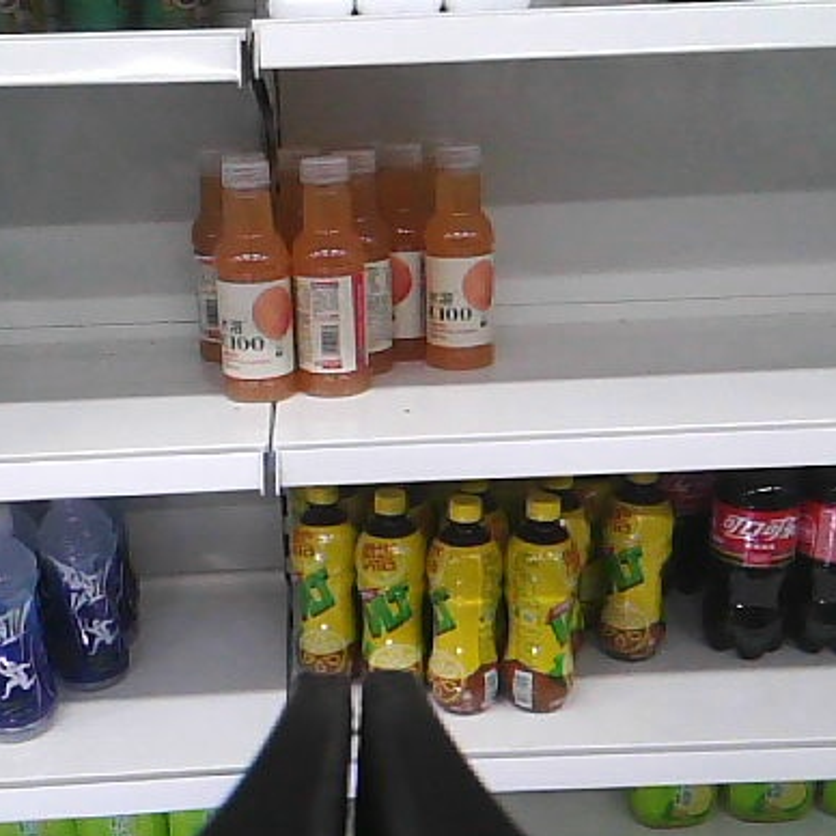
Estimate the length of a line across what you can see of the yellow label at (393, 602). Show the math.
Actual size ~ 5.4 cm
Edges: (363, 602), (421, 602)
Size in pixels = 421 - 363 = 58 px
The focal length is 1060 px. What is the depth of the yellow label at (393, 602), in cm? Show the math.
Depth = focal length * actual size / size in pixels = 1060 * 5.4 / 58 = 98.7 cm
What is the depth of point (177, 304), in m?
1.13
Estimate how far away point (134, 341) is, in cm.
111.7
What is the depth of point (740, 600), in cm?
103.9
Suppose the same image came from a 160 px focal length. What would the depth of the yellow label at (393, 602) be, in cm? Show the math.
Depth = focal length * actual size / size in pixels = 160 * 5.4 / 58 = 14.9 cm
